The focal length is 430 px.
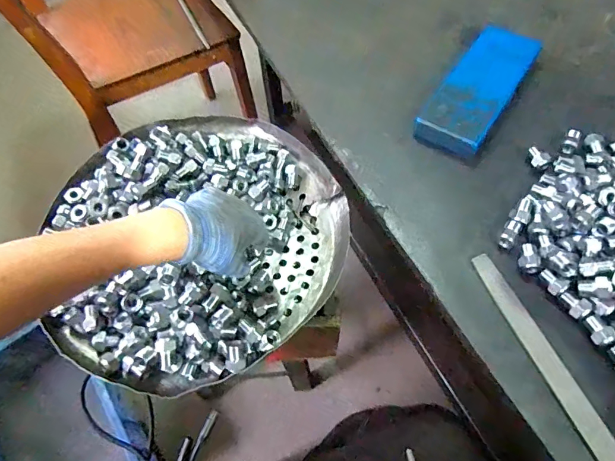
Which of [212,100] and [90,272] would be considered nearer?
[90,272]

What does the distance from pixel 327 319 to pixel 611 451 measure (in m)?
0.30

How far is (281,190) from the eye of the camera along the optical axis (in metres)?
0.60

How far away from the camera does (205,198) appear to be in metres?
0.42

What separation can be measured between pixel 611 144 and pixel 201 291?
1.759 ft

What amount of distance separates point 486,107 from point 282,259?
33.7 cm

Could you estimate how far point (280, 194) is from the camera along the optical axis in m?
0.60

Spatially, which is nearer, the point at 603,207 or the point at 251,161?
the point at 603,207

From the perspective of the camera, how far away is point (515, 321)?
1.438 feet

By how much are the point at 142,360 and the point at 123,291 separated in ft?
0.25

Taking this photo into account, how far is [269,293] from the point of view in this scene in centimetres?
52.1

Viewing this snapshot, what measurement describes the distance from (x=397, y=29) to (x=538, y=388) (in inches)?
23.40

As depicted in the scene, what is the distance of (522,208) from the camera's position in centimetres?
49.4

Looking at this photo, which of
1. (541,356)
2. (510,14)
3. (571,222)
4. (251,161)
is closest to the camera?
(541,356)

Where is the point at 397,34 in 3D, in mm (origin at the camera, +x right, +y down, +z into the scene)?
(151, -332, 719)

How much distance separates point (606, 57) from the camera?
63.3cm

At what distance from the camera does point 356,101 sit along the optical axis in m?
0.63

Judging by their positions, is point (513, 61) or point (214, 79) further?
point (214, 79)

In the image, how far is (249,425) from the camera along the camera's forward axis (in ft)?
3.27

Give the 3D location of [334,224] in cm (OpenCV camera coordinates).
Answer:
(3.6, -0.8, 56.0)

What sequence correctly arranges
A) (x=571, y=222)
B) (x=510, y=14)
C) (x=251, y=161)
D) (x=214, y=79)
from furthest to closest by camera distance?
1. (x=214, y=79)
2. (x=510, y=14)
3. (x=251, y=161)
4. (x=571, y=222)

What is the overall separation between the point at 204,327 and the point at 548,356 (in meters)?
0.35

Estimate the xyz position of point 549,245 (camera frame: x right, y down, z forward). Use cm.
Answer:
(26.6, 1.7, 46.6)
